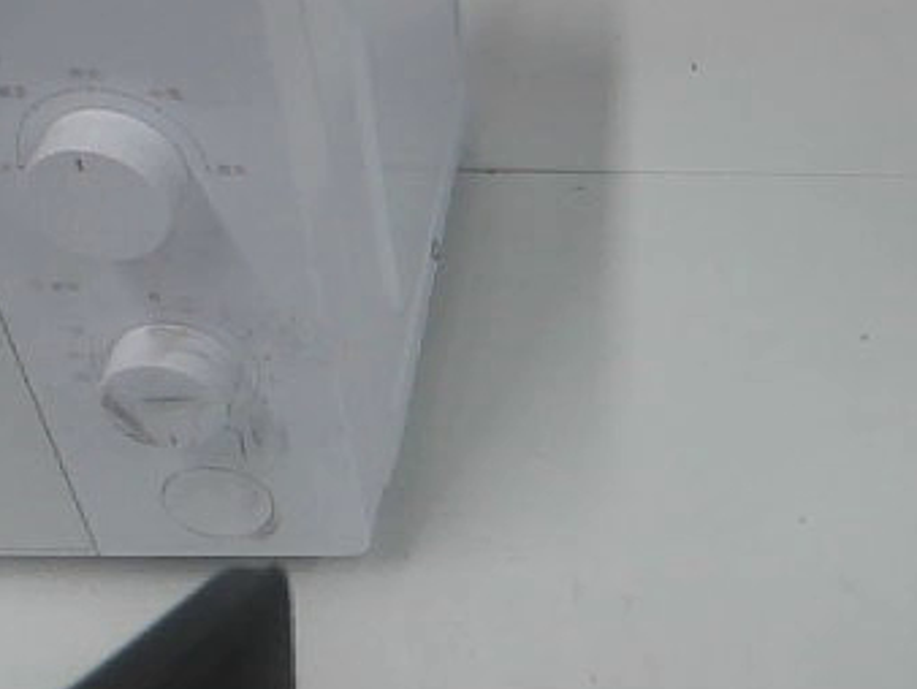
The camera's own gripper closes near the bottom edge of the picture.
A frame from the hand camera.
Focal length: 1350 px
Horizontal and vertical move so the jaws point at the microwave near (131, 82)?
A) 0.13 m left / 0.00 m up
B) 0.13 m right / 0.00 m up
A
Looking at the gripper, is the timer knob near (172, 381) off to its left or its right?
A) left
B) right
A
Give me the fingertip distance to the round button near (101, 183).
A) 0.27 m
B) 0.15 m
A
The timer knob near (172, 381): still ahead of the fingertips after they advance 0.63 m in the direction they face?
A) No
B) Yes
A
